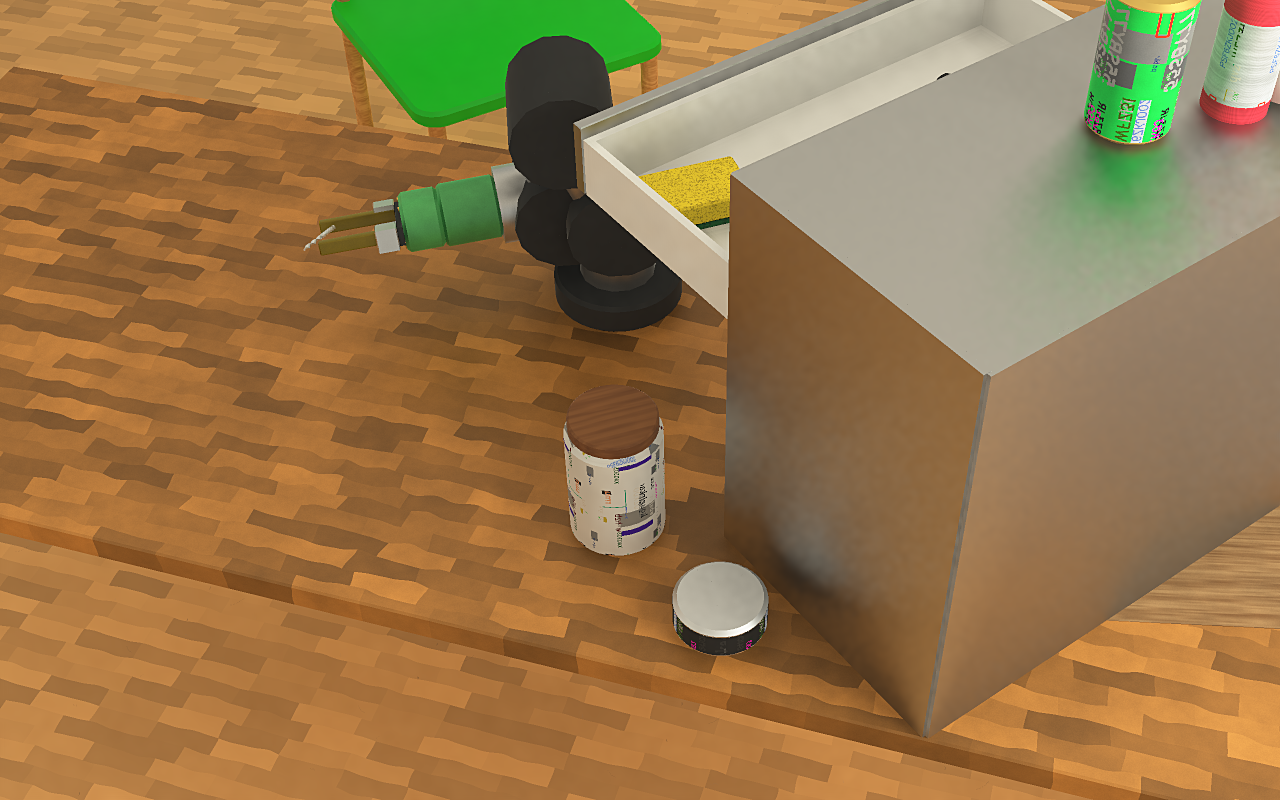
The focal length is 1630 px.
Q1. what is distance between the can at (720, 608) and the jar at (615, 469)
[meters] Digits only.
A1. 0.15

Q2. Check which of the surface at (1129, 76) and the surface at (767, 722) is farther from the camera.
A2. surface at (767, 722)

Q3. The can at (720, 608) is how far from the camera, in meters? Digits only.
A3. 1.42

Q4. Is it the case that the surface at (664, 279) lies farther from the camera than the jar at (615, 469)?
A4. yes

